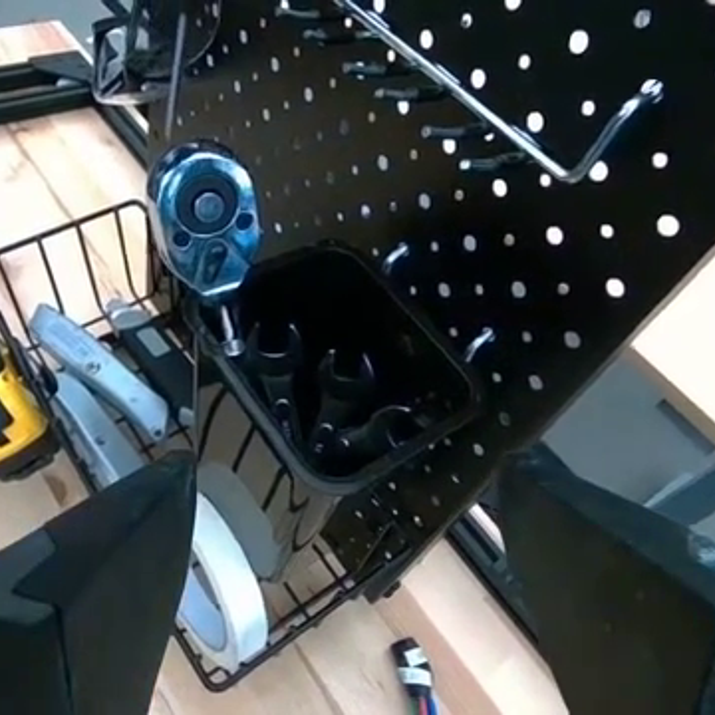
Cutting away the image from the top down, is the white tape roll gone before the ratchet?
No
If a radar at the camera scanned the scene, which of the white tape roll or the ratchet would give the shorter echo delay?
The ratchet
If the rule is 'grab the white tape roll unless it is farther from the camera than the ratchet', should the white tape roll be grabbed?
No
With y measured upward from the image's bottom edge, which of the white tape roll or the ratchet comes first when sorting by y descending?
The ratchet
